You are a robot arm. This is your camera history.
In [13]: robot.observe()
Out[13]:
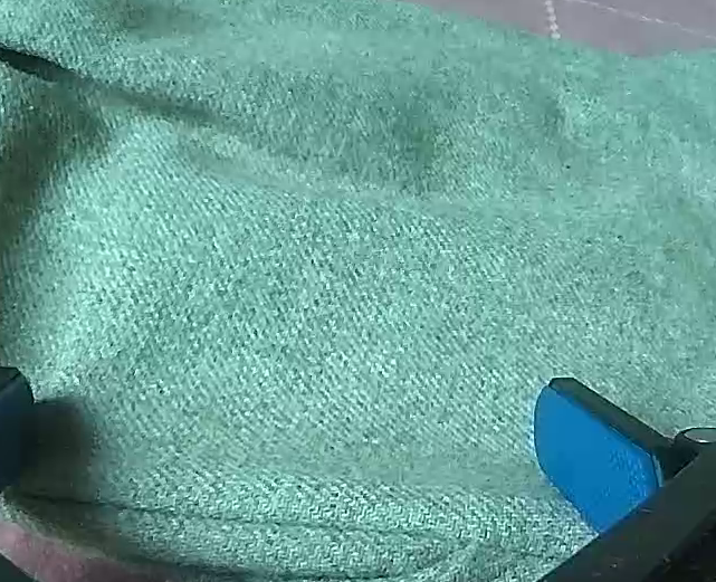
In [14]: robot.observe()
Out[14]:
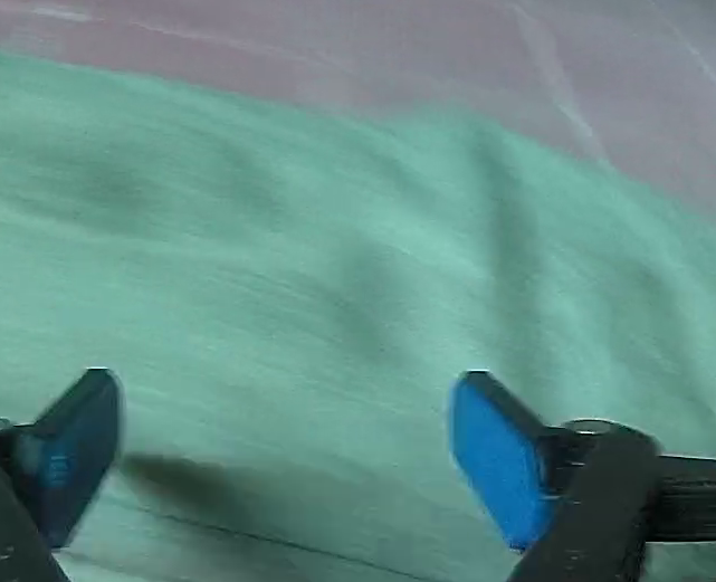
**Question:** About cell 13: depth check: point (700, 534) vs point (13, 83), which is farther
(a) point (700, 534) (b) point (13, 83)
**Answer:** b

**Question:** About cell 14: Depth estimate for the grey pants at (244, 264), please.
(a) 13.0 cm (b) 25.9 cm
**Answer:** b

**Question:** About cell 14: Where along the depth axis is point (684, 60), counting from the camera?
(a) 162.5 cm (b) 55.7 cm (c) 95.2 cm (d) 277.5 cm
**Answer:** b

